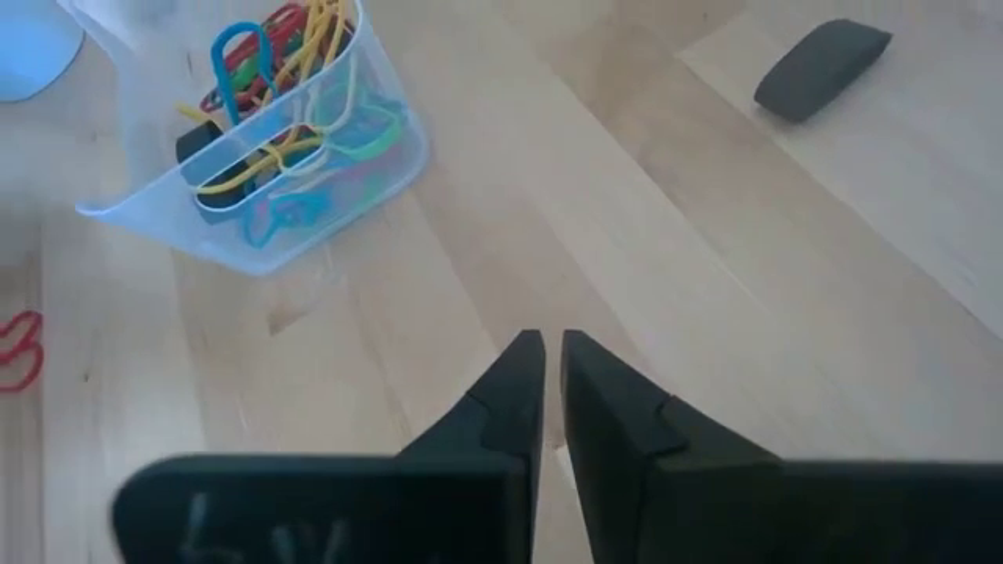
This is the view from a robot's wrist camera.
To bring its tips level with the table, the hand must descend 85 millimetres.
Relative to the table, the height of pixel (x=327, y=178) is 30 millimetres.
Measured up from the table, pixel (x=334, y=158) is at 38 millimetres.
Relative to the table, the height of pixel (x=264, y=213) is 33 millimetres.
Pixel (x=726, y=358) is 0 millimetres above the table.
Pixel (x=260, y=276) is 0 millimetres above the table.
